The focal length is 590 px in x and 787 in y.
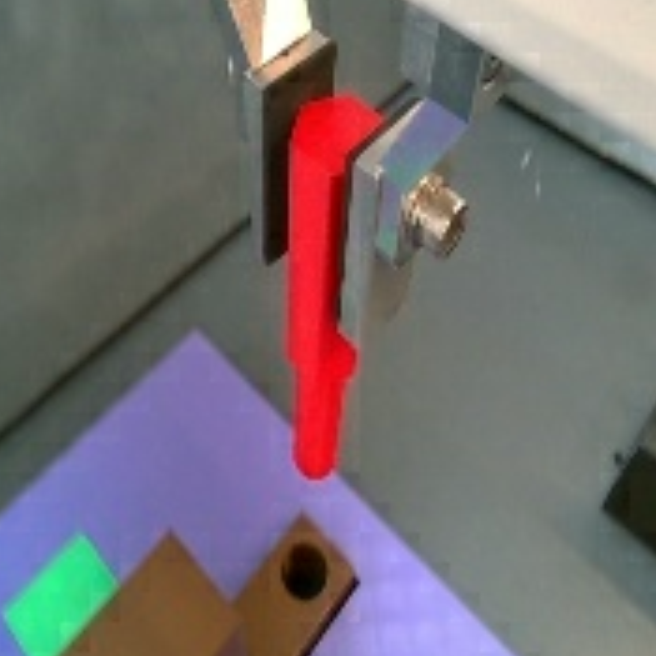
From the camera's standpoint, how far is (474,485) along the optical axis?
332 millimetres

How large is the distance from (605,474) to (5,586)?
314 mm

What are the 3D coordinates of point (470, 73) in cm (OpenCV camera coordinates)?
(2.3, -3.1, 10.1)

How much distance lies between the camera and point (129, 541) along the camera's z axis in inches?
9.57

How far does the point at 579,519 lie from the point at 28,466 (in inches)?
12.16

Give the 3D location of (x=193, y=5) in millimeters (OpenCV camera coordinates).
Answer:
(-93, -166, 410)

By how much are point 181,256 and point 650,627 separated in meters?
0.318

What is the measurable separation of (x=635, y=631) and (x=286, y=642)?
188 mm

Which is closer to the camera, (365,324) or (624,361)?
(365,324)

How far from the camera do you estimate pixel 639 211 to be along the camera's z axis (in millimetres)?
472

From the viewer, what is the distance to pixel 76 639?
0.145 meters

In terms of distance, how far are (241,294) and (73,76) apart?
0.145 metres

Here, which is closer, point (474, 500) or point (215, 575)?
point (215, 575)

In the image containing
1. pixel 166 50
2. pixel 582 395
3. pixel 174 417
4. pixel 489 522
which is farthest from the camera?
pixel 166 50

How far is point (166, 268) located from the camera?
0.391 m

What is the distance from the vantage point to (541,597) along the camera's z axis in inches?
11.82

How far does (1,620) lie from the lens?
8.71 inches

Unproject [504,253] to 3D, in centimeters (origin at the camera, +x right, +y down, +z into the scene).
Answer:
(12.6, -4.0, 43.7)

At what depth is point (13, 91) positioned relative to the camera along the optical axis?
1.102 ft

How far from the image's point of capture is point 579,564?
1.021ft

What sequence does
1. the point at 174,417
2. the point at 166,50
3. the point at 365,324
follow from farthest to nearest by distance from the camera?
the point at 166,50, the point at 174,417, the point at 365,324

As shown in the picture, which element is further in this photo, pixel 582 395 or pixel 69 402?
pixel 582 395

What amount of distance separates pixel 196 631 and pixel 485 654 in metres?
0.131
